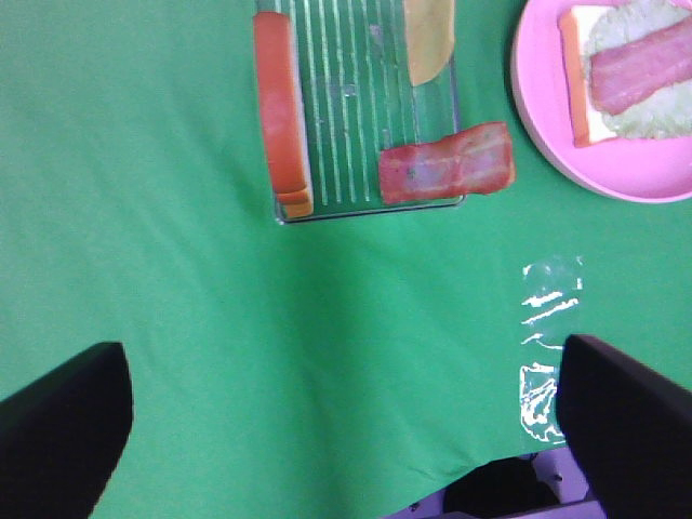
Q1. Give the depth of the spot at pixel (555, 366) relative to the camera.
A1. 41.7 cm

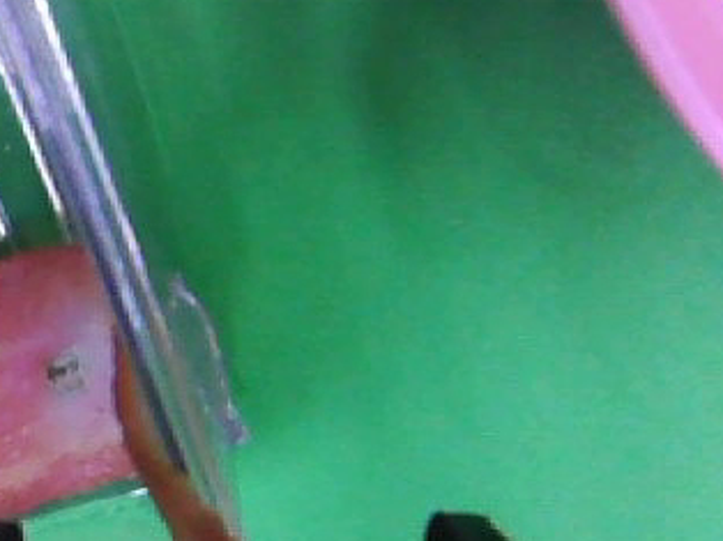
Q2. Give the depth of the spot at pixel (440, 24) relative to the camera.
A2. 16.1 cm

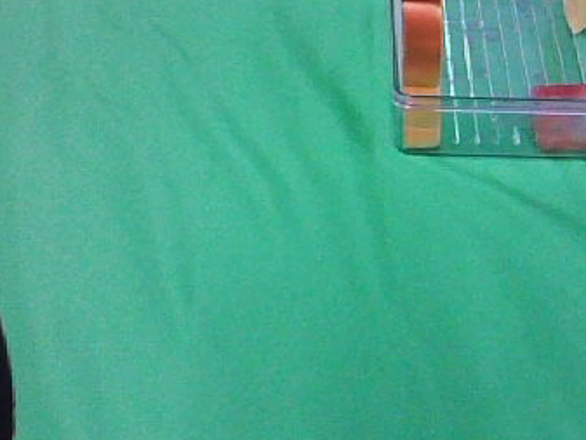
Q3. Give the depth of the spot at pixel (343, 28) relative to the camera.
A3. 50.9 cm

